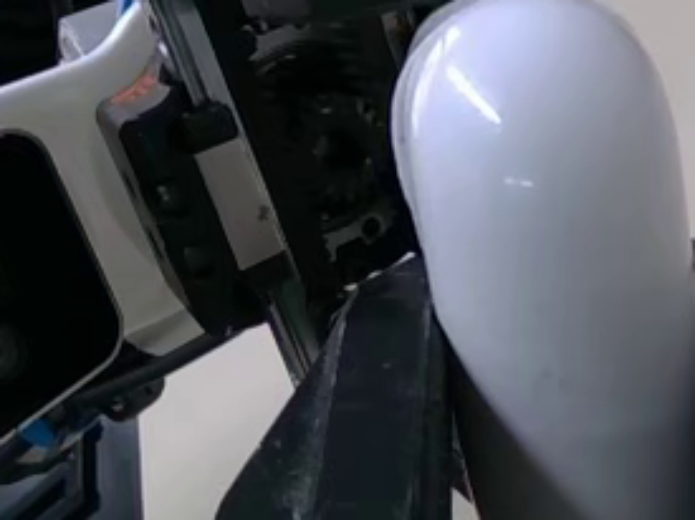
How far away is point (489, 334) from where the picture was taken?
0.247 ft

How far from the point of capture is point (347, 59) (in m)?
0.149

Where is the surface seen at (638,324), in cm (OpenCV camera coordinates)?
(2.2, 0.5, 7.3)

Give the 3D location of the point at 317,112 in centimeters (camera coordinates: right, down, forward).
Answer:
(-0.4, -2.2, 14.8)

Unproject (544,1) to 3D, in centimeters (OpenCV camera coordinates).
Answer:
(1.6, -2.1, 7.7)

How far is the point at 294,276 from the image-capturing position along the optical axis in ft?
0.507

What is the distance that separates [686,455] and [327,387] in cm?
2.9

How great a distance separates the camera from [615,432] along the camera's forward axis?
0.074 meters

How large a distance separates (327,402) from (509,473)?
19 millimetres

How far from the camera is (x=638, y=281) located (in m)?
0.073

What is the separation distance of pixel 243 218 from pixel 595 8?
0.083 m

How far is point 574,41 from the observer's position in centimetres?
7.4

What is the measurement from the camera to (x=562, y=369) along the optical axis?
0.074m

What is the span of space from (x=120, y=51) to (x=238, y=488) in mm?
107

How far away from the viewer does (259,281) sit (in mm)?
156

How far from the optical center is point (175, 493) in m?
0.432
